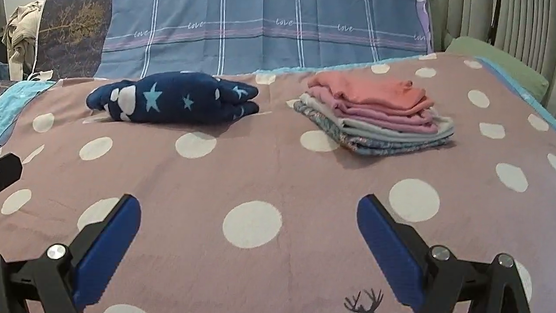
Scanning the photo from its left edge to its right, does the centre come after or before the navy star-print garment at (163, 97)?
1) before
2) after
2
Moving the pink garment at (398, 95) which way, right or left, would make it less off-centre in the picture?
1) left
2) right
1
